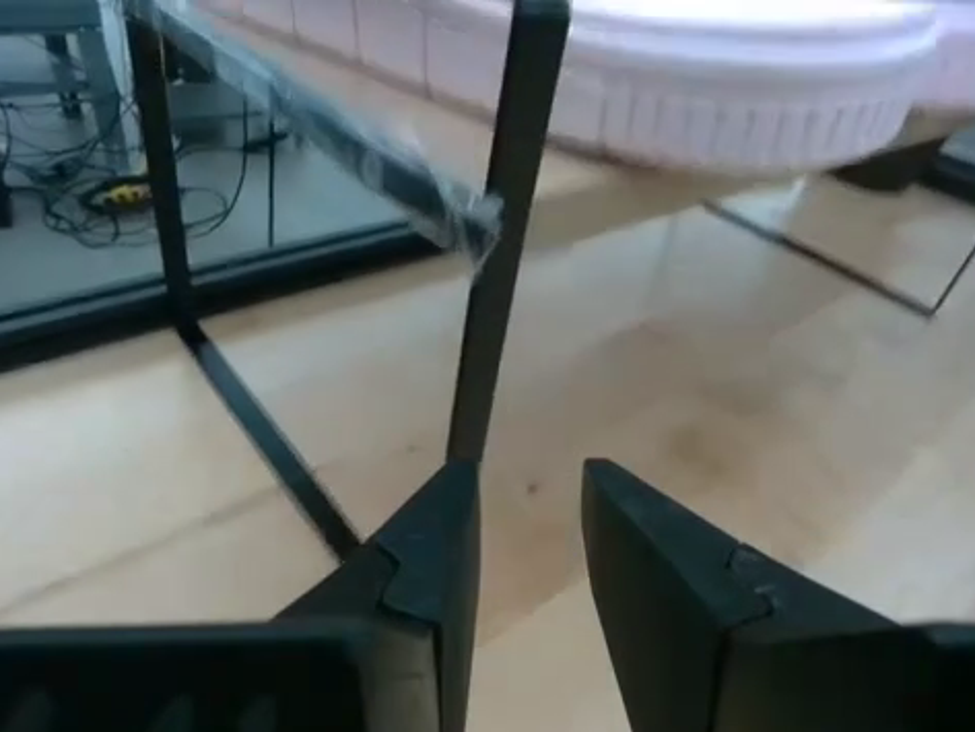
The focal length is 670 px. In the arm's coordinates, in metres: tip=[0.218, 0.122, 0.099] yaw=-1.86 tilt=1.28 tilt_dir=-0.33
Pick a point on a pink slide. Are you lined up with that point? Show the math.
Pink slide: at (743, 83)
Where the gripper would land if lowered vertically: below the image
Offset right in the image: about 0.029 m
Offset up in the image: about 0.050 m
Image right, in the arm's axes = (cos(yaw), sin(yaw)) = (cos(-1.86), sin(-1.86)) = (-0.285, -0.958)
Image up, in the arm's axes = (-sin(yaw), cos(yaw)) = (0.958, -0.285)
Move = offset right * image right + offset up * image up = 0.029 * (-0.285, -0.958) + 0.050 * (0.958, -0.285) = (0.040, -0.042) m
Target = tip + move = (0.218, 0.122) + (0.040, -0.042) = (0.258, 0.080) m
Length of the move = sqrt(0.040^2 + (-0.042)^2) = 0.058 m
Lined up (within 0.02 m)? 0.058 >= 0.02, so no
